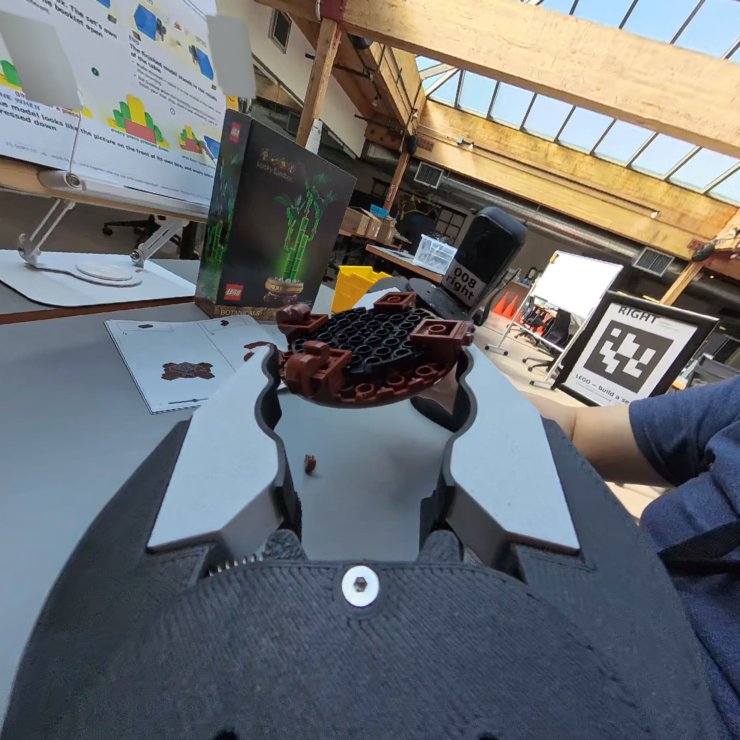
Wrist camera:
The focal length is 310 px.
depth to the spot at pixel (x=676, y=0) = 383cm.
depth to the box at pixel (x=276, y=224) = 45cm.
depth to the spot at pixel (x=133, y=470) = 22cm.
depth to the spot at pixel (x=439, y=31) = 351cm.
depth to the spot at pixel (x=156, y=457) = 8cm.
